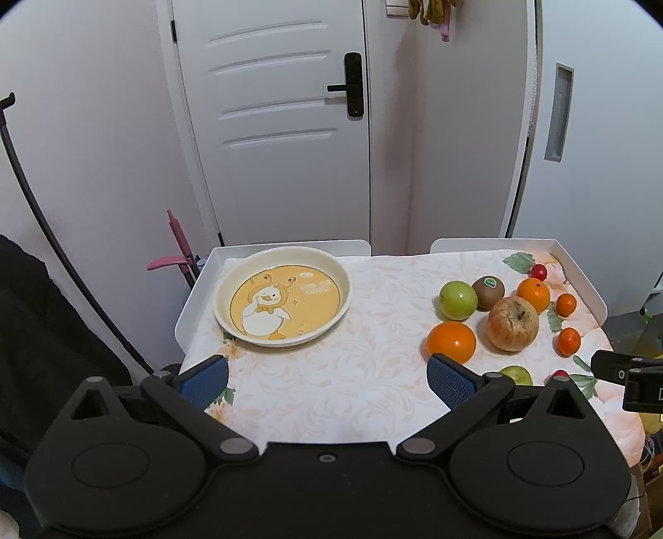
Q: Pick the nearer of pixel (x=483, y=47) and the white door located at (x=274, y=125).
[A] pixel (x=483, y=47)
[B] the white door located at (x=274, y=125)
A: A
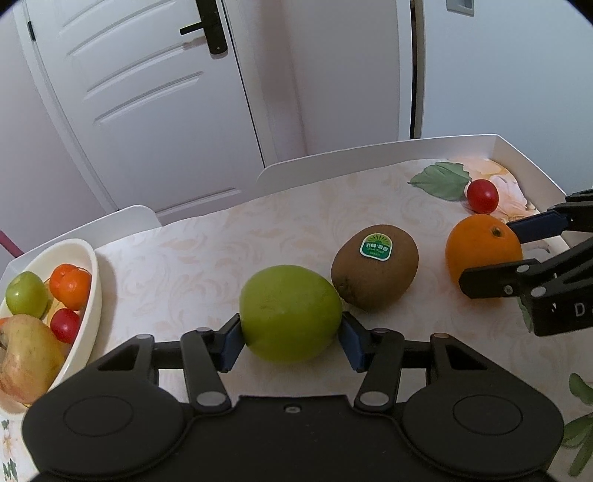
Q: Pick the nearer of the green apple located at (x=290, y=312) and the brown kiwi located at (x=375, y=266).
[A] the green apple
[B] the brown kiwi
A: A
